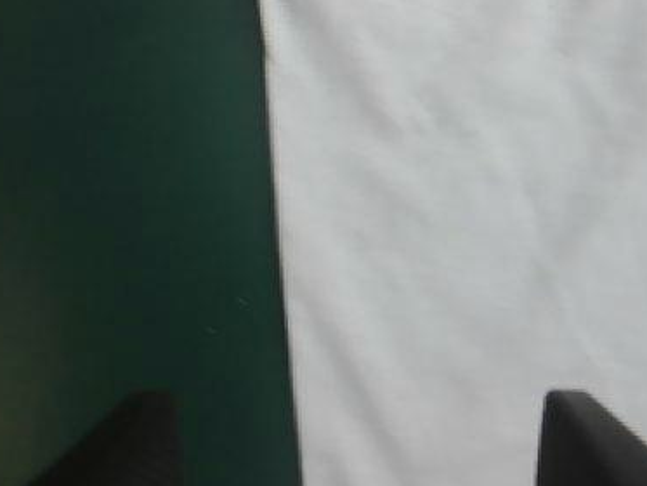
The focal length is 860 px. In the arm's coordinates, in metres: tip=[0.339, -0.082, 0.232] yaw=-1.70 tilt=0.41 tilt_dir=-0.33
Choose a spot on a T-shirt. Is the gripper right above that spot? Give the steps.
T-shirt: pixel (594, 96)
Spot straight below the gripper: (322, 342)
Error right in the image ≈ 0.091 m
Error up in the image ≈ 0.077 m
Image right, in the arm's axes = (cos(yaw), sin(yaw)) = (cos(-1.70), sin(-1.70)) = (-0.129, -0.992)
Image up, in the arm's axes = (-sin(yaw), cos(yaw)) = (0.992, -0.129)
Move = error right × image right + error up × image up = 0.091 × (-0.129, -0.992) + 0.077 × (0.992, -0.129) = (0.065, -0.100) m
Goal = tip + move = (0.339, -0.082) + (0.065, -0.100) = (0.404, -0.182) m
Length of the move = √(0.065² + (-0.100)²) = 0.119 m
Lined up (within 0.02 m)? 0.119 ≥ 0.02, so no
